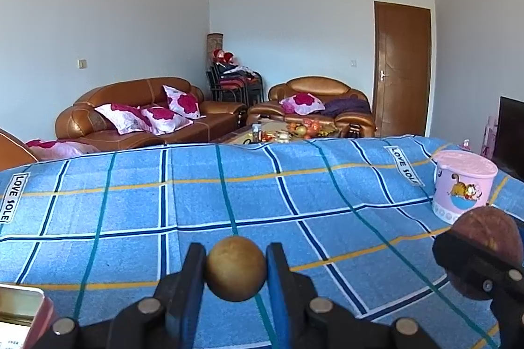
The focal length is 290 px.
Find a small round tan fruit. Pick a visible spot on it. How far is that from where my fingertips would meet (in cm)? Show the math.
Where the fingertips would meet: pixel (234, 254), depth ≈ 13.1 cm
Small round tan fruit: pixel (236, 265), depth ≈ 10.6 cm
Forward = object depth - fingertip depth = 10.6 - 13.1 = -2.5 cm
Right of the fingertips ≈ 0.1 cm
Down from the fingertips ≈ -0.2 cm
Distance = sqrt(forward^2 + right^2 + down^2) = sqrt((-2.5)^2 + 0.1^2 + (-0.2)^2) = 2.5 cm
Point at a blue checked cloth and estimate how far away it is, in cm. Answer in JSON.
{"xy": [99, 226], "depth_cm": 30.2}
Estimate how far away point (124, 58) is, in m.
2.769
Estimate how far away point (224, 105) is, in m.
3.510
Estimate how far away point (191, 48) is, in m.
3.846
